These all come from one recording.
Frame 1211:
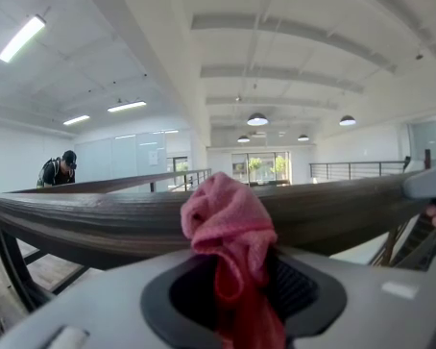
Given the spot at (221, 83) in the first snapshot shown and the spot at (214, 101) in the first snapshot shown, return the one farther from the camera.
the spot at (214, 101) in the first snapshot shown

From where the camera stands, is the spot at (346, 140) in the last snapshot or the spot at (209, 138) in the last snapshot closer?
the spot at (346, 140) in the last snapshot

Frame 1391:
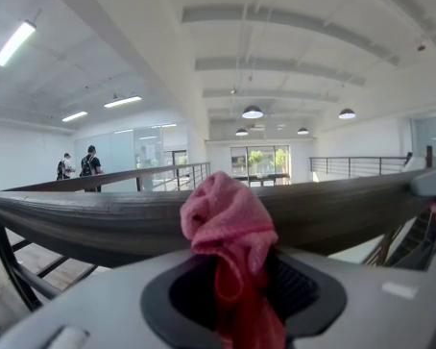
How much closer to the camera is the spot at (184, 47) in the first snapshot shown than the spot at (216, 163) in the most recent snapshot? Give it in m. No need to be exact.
5.7 m

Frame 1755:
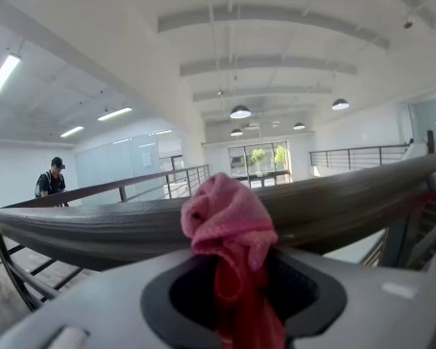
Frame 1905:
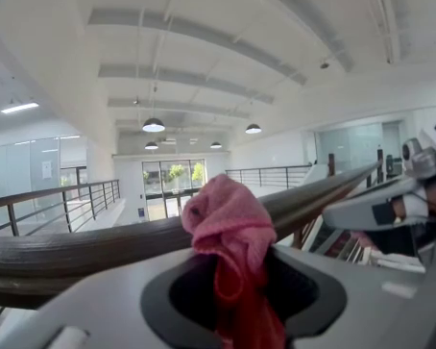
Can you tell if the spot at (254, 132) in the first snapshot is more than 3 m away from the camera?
yes

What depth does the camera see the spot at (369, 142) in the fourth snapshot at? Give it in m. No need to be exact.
3.3 m

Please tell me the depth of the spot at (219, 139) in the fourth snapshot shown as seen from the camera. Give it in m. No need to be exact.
7.3 m

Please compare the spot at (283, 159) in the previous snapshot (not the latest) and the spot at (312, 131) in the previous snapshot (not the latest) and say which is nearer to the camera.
the spot at (312, 131) in the previous snapshot (not the latest)

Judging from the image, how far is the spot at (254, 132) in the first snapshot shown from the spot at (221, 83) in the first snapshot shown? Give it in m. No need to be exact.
3.0 m

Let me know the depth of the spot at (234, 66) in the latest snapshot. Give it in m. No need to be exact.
3.2 m

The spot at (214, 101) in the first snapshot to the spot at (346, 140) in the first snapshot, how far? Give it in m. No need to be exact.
5.6 m

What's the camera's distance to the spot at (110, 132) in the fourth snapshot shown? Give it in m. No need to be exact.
4.7 m

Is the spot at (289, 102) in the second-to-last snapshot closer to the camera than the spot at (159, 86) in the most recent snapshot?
no

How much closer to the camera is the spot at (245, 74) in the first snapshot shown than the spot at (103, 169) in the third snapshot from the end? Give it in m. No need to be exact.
1.4 m

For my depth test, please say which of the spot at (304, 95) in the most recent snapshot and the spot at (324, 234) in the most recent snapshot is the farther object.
the spot at (304, 95) in the most recent snapshot

